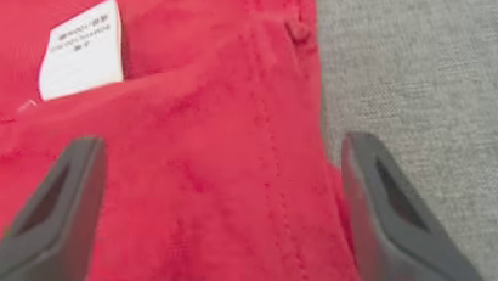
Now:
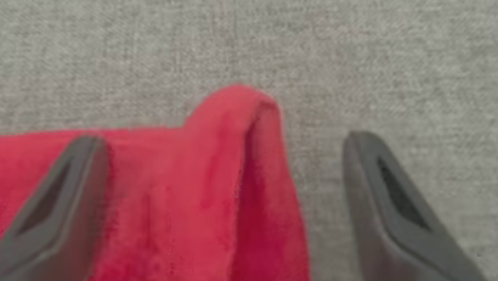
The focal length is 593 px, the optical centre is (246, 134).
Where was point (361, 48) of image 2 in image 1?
out of view
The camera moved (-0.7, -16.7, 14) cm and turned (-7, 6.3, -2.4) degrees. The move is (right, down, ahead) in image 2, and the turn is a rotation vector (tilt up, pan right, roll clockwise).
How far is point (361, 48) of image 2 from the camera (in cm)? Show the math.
In image 1: out of view, so can't triangulate
Estimated depth ≈ 12.0 cm
